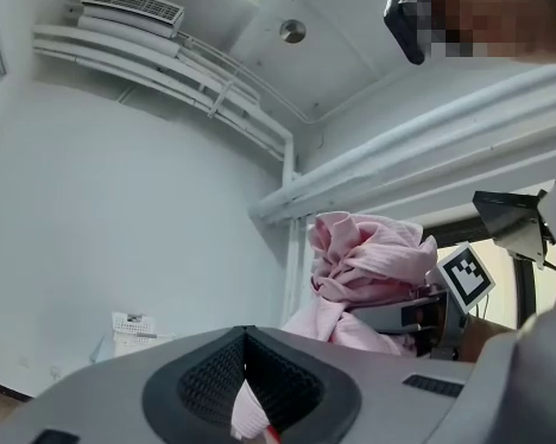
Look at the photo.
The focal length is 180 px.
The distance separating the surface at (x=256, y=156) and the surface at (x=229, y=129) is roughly 0.4 m.
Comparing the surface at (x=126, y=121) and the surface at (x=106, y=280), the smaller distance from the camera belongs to the surface at (x=106, y=280).
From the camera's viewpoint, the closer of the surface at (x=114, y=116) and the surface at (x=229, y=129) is the surface at (x=114, y=116).
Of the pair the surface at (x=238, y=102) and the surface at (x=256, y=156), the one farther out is the surface at (x=256, y=156).
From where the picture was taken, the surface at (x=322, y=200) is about 1.4 m away.
